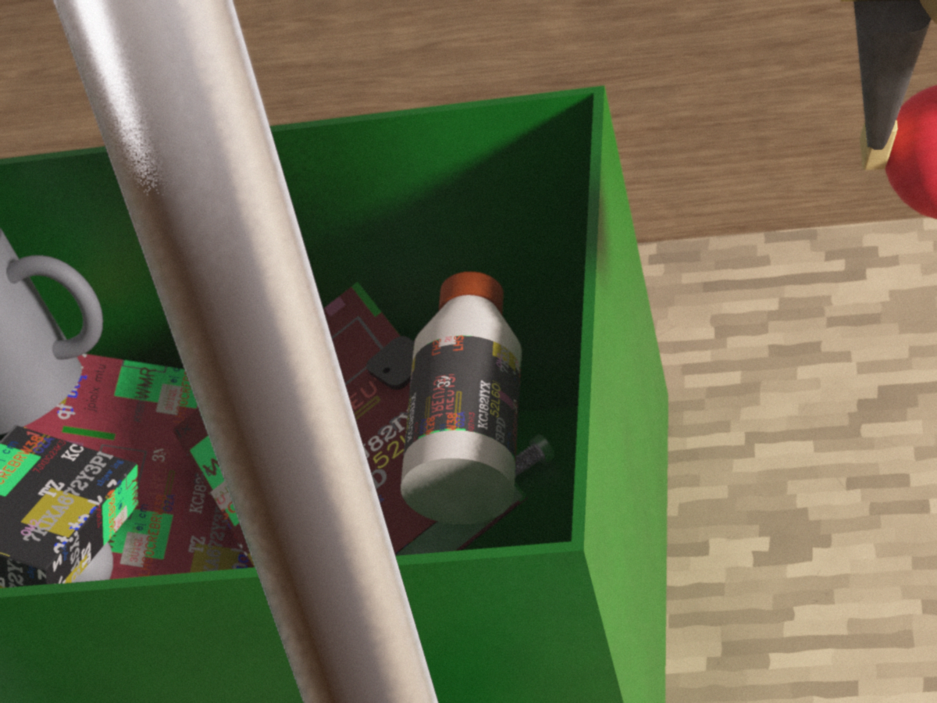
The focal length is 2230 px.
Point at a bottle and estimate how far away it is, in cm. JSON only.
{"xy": [463, 407], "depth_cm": 98.8}
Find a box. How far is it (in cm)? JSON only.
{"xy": [58, 506], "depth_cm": 105.0}
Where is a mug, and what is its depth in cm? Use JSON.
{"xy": [37, 337], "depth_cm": 114.7}
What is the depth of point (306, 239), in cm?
117.7
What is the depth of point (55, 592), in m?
0.928
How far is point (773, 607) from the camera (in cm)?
112.5
